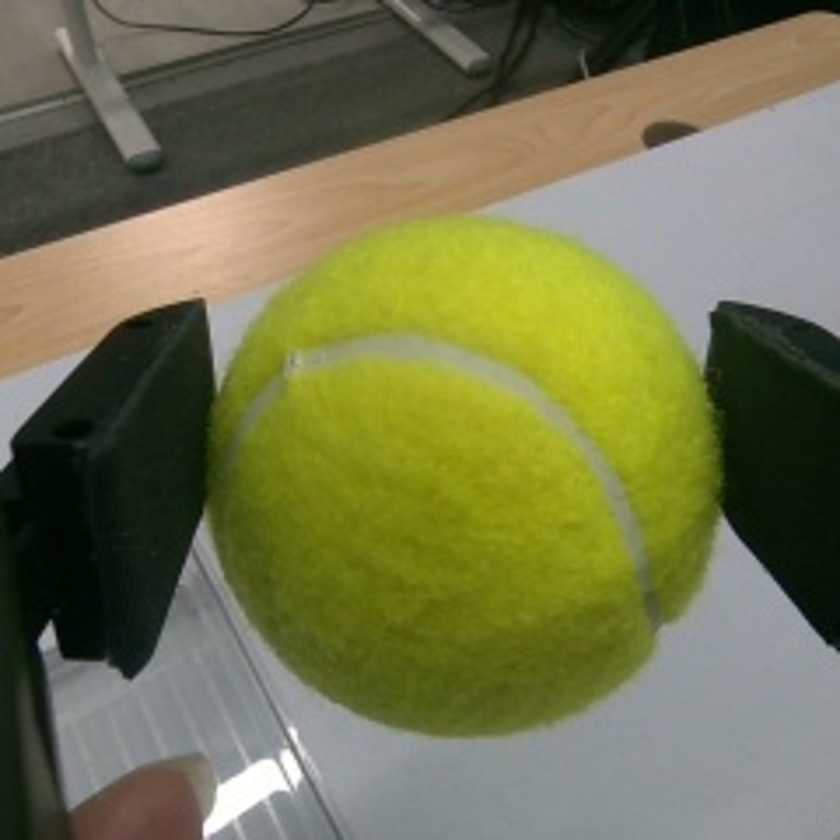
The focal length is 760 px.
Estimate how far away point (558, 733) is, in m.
0.245
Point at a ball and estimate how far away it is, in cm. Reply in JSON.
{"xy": [463, 474], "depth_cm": 7.1}
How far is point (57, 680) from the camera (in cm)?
24.4
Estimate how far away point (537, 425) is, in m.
0.072
